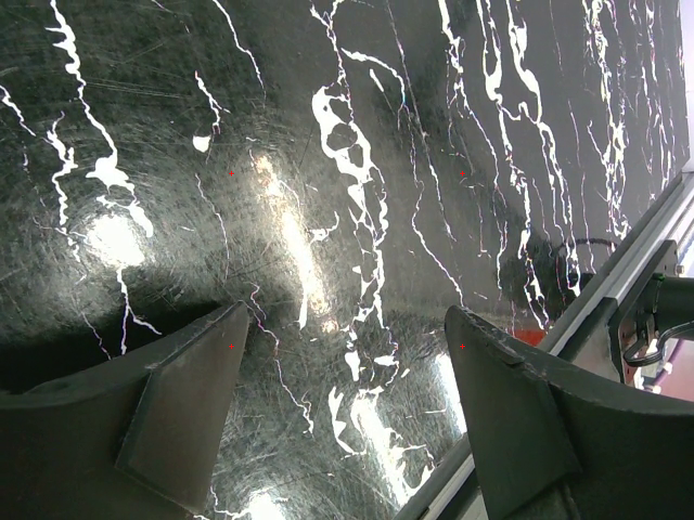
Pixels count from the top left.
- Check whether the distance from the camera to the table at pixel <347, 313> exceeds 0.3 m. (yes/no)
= no
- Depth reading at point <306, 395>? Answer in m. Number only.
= 0.175
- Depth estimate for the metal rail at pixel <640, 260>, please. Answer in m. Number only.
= 0.438
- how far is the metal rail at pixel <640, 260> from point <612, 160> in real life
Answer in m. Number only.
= 0.126
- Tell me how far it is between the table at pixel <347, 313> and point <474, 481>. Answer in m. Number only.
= 0.155
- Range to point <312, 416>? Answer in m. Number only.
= 0.178
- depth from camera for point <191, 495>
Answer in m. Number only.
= 0.105
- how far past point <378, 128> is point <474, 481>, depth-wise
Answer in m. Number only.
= 0.063
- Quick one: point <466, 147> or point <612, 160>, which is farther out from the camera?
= point <612, 160>
